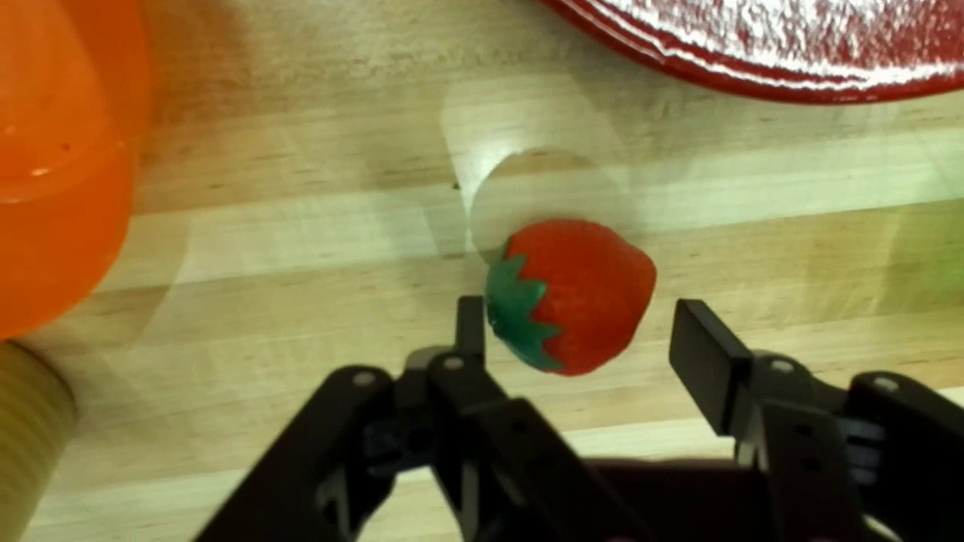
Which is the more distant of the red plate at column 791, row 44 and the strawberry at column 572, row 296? strawberry
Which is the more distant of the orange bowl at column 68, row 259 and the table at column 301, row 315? table
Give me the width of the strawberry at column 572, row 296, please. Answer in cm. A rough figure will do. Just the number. 4
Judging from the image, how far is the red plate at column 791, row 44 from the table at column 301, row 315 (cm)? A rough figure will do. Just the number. 16
